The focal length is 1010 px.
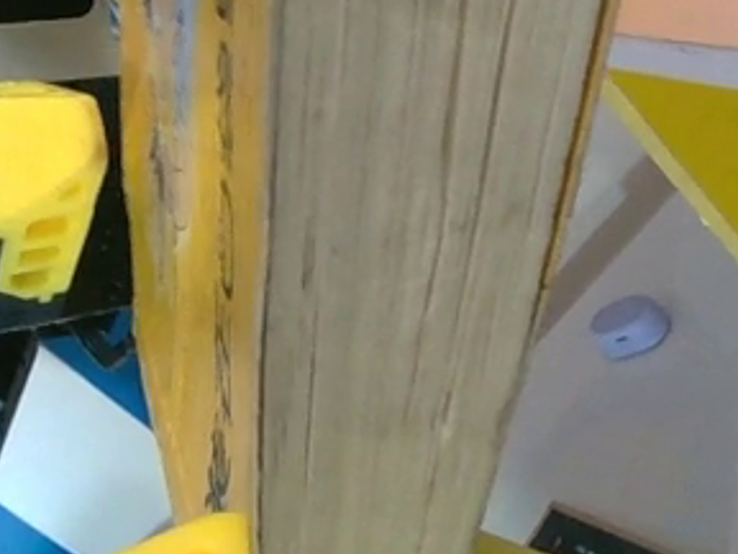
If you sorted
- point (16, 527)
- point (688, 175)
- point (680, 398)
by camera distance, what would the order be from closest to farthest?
point (688, 175) → point (680, 398) → point (16, 527)

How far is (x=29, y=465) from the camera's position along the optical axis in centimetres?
82.6

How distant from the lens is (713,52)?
0.192 m

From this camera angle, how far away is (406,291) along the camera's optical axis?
61 millimetres

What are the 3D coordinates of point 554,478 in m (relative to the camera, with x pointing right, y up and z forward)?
(0.136, -0.147, 0.757)

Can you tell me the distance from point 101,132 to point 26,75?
3.22 inches

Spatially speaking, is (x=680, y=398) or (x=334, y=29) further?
(x=680, y=398)

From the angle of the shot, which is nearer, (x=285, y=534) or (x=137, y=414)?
(x=285, y=534)

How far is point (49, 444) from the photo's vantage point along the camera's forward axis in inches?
32.56

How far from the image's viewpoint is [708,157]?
26.6 centimetres

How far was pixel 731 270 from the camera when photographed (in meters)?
0.767

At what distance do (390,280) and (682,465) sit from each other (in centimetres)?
66.8

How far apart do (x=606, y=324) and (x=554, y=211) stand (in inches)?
29.67

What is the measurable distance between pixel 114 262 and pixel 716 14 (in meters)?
0.167

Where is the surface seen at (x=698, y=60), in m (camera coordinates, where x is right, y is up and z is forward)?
(0.066, 0.043, 0.201)

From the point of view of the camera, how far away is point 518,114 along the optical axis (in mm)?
58

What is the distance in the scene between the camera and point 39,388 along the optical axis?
81.2 centimetres
